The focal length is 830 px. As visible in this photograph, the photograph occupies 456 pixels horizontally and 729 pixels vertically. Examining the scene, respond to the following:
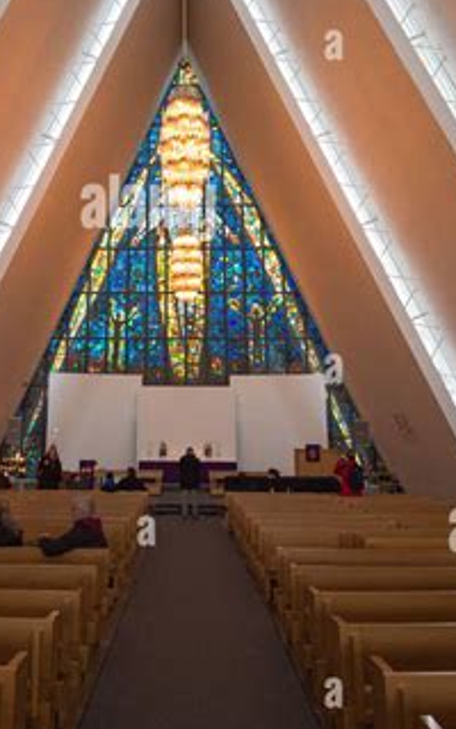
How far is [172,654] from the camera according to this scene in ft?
20.6

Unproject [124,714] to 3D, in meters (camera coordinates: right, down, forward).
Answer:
(-0.60, 1.95, 4.93)

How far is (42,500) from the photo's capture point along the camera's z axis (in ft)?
41.2

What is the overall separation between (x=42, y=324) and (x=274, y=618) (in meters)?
11.9

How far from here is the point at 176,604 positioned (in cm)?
813

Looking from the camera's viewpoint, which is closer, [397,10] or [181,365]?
[397,10]

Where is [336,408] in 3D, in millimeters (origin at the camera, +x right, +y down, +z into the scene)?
(2901, 1101, 23446)

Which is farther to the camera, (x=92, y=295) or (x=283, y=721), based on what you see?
(x=92, y=295)

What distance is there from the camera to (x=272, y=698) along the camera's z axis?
533 centimetres

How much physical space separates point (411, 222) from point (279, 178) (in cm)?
565

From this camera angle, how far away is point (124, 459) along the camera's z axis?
2102 cm

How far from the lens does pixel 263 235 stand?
24.1 m

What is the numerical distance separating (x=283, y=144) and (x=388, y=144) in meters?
4.09

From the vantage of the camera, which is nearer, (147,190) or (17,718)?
(17,718)

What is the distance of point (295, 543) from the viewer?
7.88 m

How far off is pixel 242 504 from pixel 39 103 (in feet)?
21.8

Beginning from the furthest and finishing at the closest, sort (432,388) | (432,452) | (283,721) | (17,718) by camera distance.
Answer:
(432,452) → (432,388) → (283,721) → (17,718)

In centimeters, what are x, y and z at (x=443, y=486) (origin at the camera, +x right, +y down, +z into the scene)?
(344, 189, 1419)

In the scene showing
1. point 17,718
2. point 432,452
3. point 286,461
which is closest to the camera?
point 17,718

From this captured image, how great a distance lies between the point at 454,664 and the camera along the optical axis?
12.3ft

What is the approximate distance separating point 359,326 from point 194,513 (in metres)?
5.90

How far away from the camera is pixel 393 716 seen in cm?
306

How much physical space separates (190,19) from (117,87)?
3.27 meters
